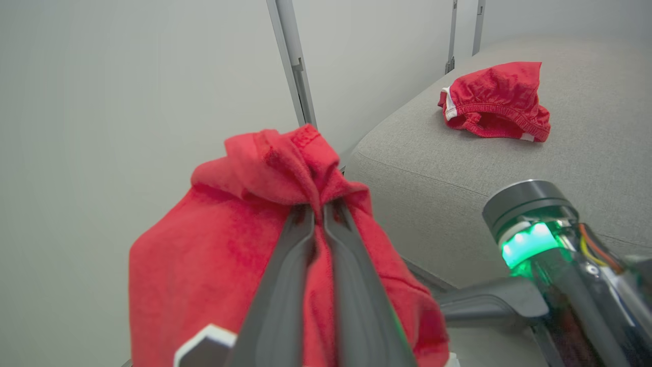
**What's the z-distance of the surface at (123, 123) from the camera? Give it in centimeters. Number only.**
42.3

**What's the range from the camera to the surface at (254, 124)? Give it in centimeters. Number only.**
61.6

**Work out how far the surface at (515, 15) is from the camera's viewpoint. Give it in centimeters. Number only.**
108.1

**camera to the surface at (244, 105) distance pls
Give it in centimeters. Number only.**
58.3

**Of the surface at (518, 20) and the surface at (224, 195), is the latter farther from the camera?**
No.

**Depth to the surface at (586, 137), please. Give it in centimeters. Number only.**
38.1

